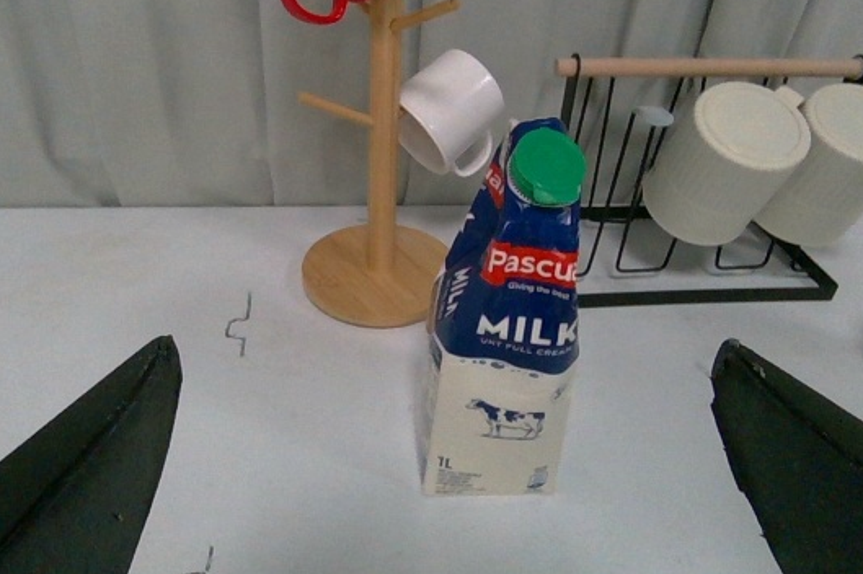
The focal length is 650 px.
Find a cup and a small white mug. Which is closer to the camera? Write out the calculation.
Cup: pixel (452, 103), depth ≈ 45.2 cm
Small white mug: pixel (728, 155), depth ≈ 40.6 cm
Depths: 40.6 < 45.2
Closer: small white mug
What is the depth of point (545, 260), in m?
0.264
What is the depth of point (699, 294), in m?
0.510
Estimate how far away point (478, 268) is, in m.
0.286
